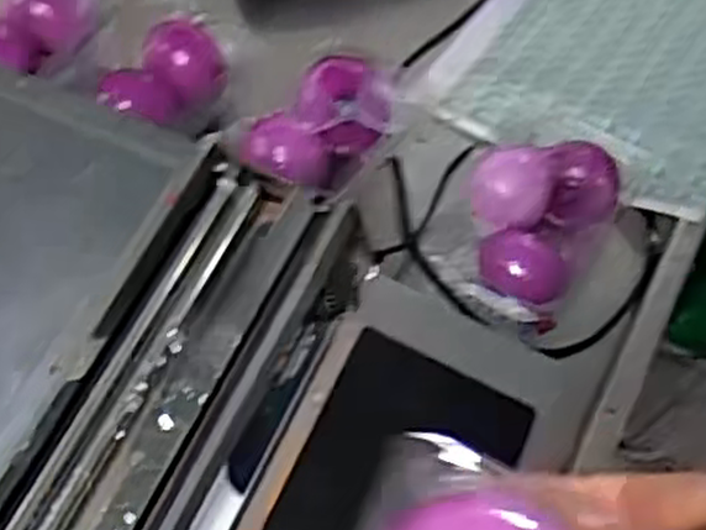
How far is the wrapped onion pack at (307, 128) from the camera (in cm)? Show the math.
Opposite edges: (268, 180), (383, 74)
Physical span ≈ 13.6 cm
Span in pixels = √((383 - 268)² + (180 - 74)²) = 156 px
Focal length ≈ 940 px
Depth = focal length × physical span / span in pixels = 940 × 13.6 / 156 = 81.9 cm
